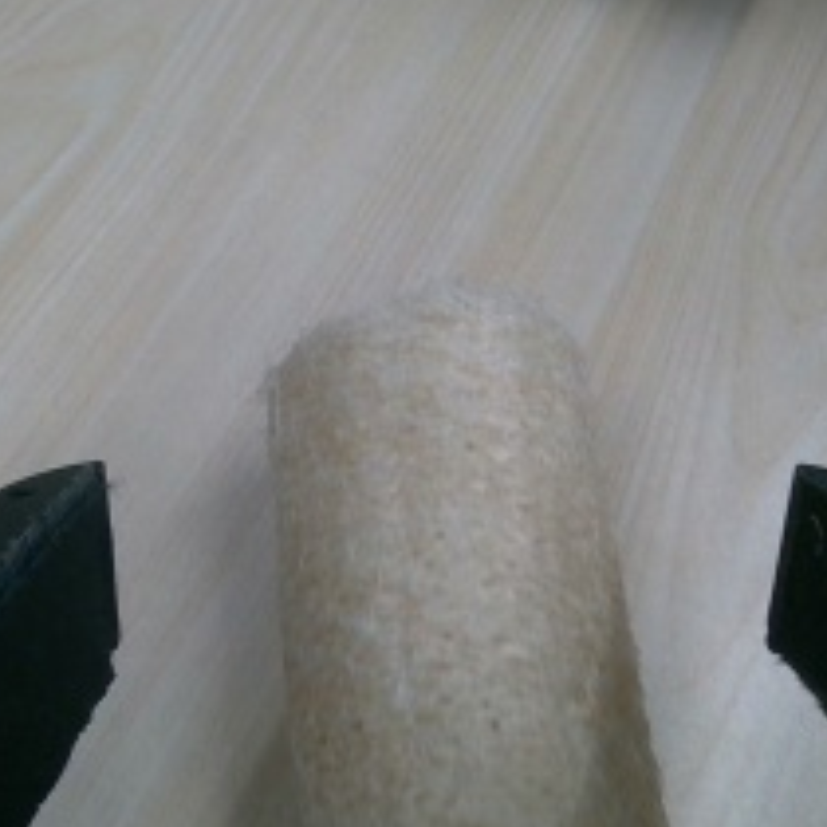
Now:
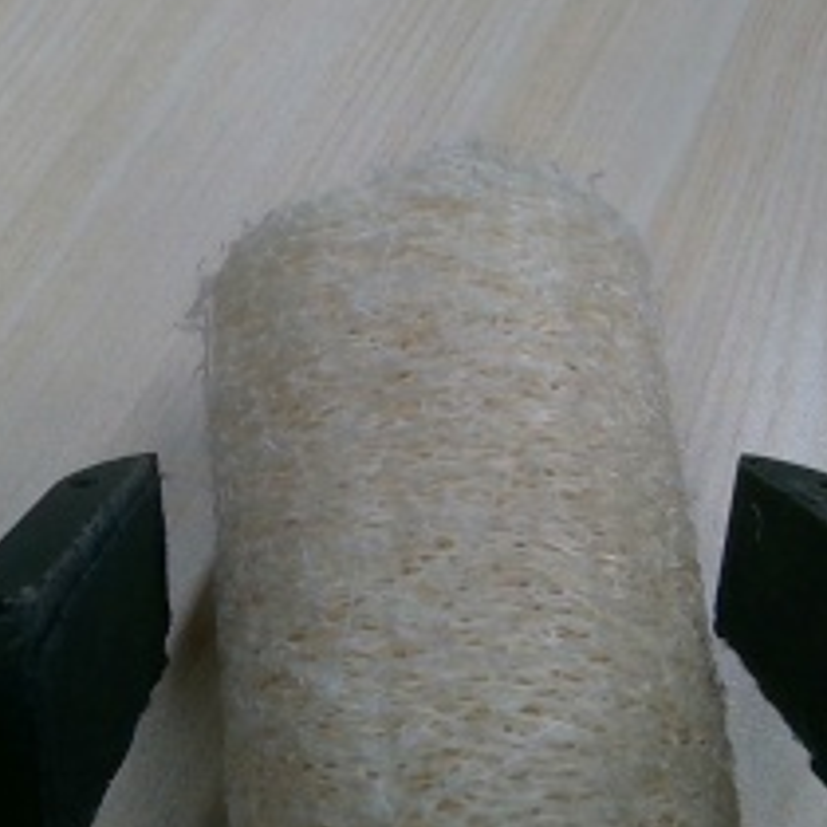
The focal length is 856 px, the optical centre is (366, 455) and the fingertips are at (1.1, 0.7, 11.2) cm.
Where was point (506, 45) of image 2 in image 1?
[484, 190]
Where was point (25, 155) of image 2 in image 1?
[117, 274]
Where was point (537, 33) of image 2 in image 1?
[508, 181]
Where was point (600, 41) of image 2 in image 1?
[557, 187]
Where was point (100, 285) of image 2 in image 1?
[176, 372]
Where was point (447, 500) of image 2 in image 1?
[441, 510]
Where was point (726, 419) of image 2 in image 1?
[657, 470]
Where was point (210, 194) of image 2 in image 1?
[260, 305]
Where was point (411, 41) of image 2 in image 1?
[413, 188]
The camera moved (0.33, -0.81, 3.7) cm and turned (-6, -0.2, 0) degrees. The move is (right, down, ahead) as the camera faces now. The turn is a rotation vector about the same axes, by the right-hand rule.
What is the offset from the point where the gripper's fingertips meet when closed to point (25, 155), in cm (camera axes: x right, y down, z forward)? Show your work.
Same point in image 1: (117, 274)
Lens distortion: small
With the camera's turn undone = (117, 274) rotated by (6, 0.2, 0) degrees = (113, 178)
Parallax in x = 113 − 25 = 88 px
Pixels from centre = 113 − 366 = -253 px
Depth = (focal length × move right − pixels from centre × move ahead) / parallax = (856 × 0.33 − (-253) × 3.7) / 88 = (282.48 − (-936.1)) / 88 = 1218.58 / 88 = 13.8 cm
Right of the camera = (x − centre x) × depth / focal length = (25 − 366) × 13.8 / 856 = -5.5 cm
Down from the camera = (y − centre y) × depth / focal length = (155 − 455) × 13.8 / 856 = -4.8 cm
From the fingertips = (right, down, depth) − fingertips = (-5.5, -4.8, 13.8) − (1.1, 0.7, 11.2) = (-6.6, -5.5, 2.6) cm
Between the fingers? no
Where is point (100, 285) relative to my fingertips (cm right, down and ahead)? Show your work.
Same point in image 1: (176, 372)
Lens distortion: small
With the camera's turn undone = (176, 372) rotated by (6, 0.2, 0) degrees = (176, 280)
Parallax in x = 176 − 100 = 76 px
Pixels from centre = 176 − 366 = -190 px
Depth = (focal length × move right − pixels from centre × move ahead) / parallax = (856 × 0.33 − (-190) × 3.7) / 76 = (282.48 − (-703)) / 76 = 985.48 / 76 = 13.0 cm
Right of the camera = (x − centre x) × depth / focal length = (100 − 366) × 13.0 / 856 = -4.0 cm
Down from the camera = (y − centre y) × depth / focal length = (285 − 455) × 13.0 / 856 = -2.6 cm
From the fingertips = (right, down, depth) − fingertips = (-4.0, -2.6, 13.0) − (1.1, 0.7, 11.2) = (-5.1, -3.3, 1.8) cm
Between the fingers? no
